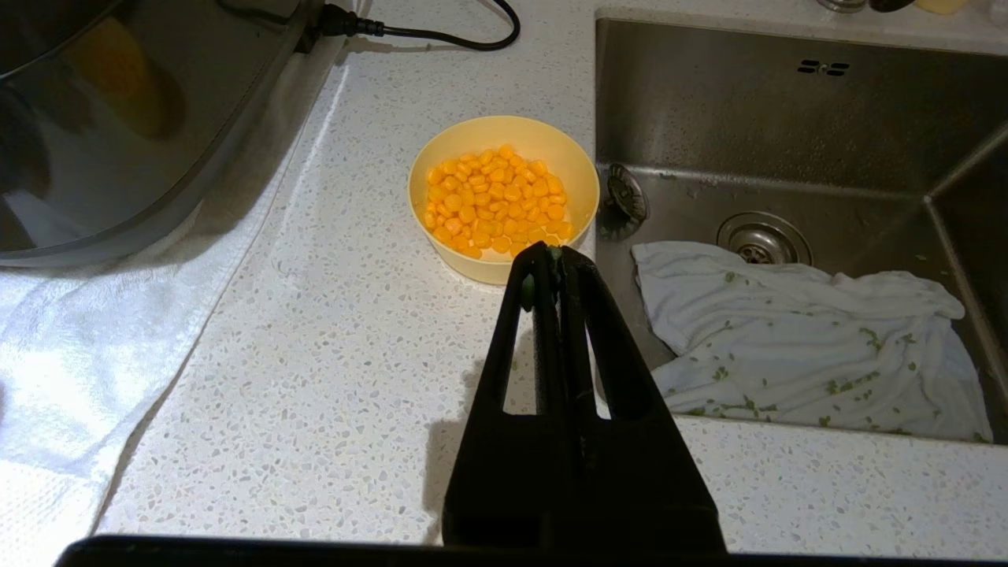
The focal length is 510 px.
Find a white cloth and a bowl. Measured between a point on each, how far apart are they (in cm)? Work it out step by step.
White cloth: at (803, 339), depth ≈ 54.3 cm
Bowl: at (504, 198), depth ≈ 33.9 cm
Difference across the image ≈ 33.9 cm
Depth difference = 54.3 - 33.9 = 20.4 cm
Distance = sqrt(difference across the image^2 + depth difference^2) = sqrt(33.9^2 + 20.4^2) = 39.6 cm
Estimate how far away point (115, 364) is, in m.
0.329
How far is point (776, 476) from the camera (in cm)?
29.0
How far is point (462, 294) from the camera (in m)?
0.360
